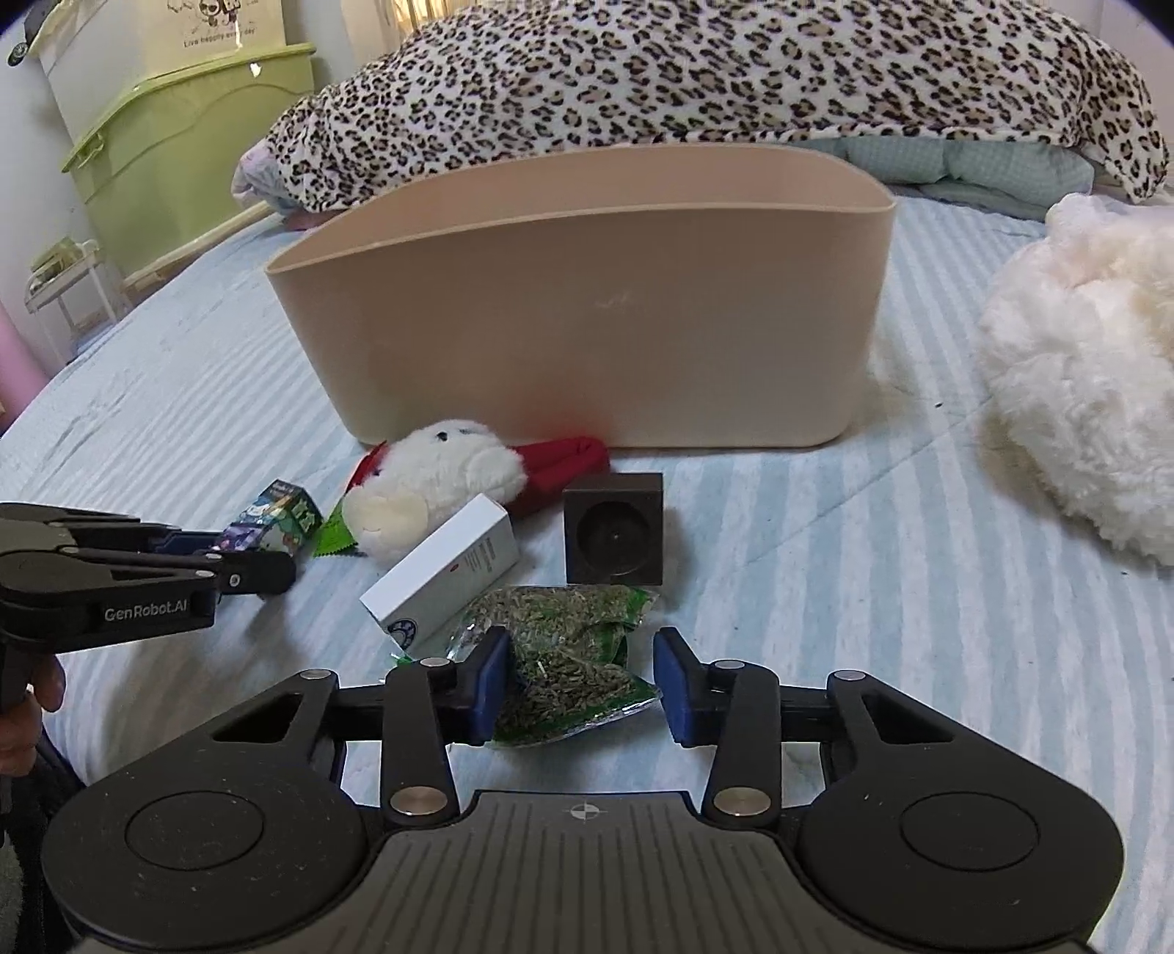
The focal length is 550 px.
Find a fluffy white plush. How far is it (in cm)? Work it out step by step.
Pixel: (450, 461)
Edge pixels: (349, 528), (502, 444)
Span in pixels = √((502 − 349)² + (528 − 444)²) = 175 px
Physical span ≈ 6.8 cm
Distance from the camera = focal length × physical span / span in pixels = 550 × 6.8 / 175 = 21.4 cm
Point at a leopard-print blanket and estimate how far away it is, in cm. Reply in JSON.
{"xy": [486, 84], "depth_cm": 58.3}
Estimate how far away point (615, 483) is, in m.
0.184
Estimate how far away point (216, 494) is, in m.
0.287
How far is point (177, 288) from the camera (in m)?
0.765
